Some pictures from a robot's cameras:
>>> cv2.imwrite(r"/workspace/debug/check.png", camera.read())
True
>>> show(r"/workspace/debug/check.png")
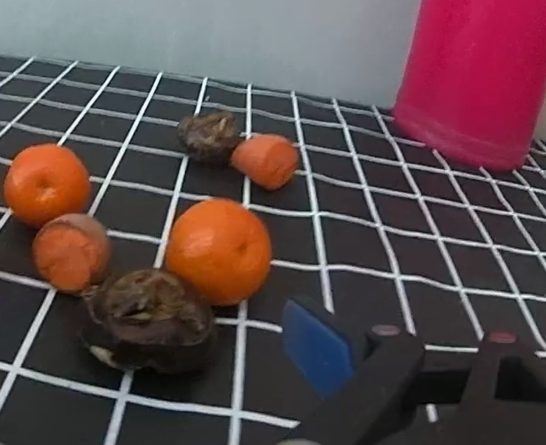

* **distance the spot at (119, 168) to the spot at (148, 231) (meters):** 0.064
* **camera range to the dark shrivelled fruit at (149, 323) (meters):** 0.171
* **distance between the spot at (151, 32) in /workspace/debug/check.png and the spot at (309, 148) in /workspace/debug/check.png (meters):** 0.209
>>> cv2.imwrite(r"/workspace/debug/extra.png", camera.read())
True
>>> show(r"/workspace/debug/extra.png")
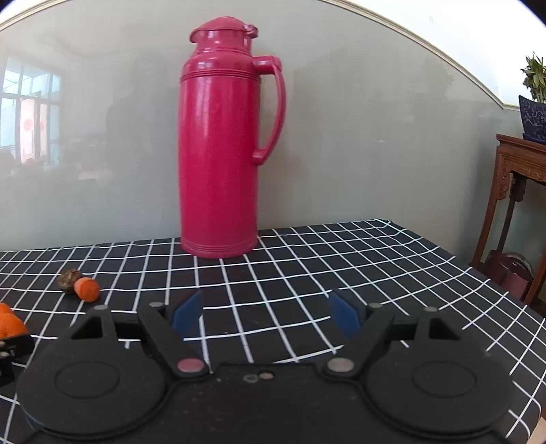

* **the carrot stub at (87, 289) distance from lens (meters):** 0.247
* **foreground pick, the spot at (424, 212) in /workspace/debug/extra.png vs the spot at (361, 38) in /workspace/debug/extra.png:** spot at (361, 38) in /workspace/debug/extra.png
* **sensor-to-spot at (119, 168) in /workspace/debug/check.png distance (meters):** 0.304
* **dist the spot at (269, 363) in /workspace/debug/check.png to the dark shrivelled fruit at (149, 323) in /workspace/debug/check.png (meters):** 0.055
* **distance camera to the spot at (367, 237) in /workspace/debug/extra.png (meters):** 0.499
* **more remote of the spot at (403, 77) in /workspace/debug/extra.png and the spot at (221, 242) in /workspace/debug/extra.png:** spot at (403, 77) in /workspace/debug/extra.png
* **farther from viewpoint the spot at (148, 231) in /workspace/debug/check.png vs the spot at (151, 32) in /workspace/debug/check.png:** spot at (151, 32) in /workspace/debug/check.png
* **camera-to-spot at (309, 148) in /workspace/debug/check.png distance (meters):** 0.382
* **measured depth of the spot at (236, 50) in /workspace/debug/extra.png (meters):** 0.304
